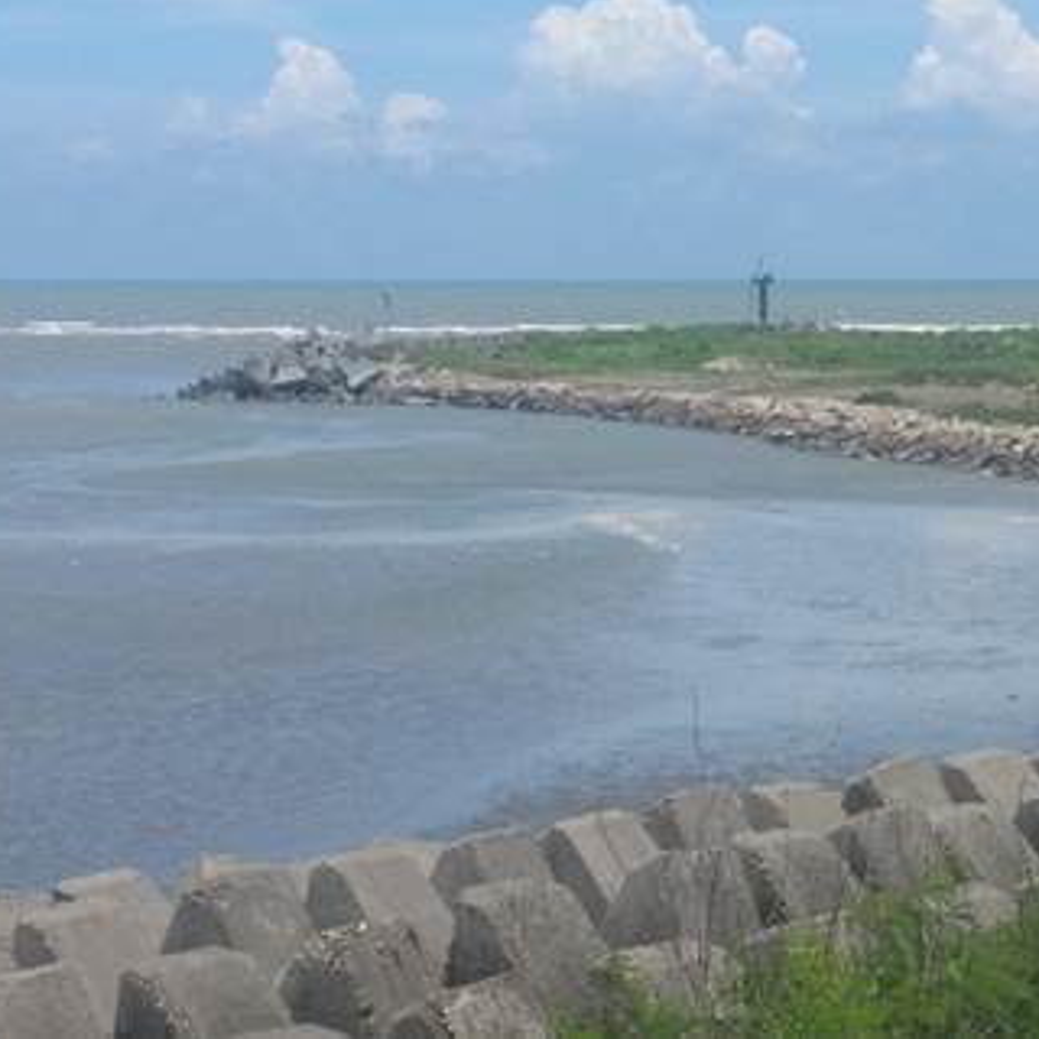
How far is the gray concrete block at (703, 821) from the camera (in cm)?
994.5
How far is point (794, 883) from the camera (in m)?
8.250
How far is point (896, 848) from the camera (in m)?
8.688
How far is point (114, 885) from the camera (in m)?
9.457
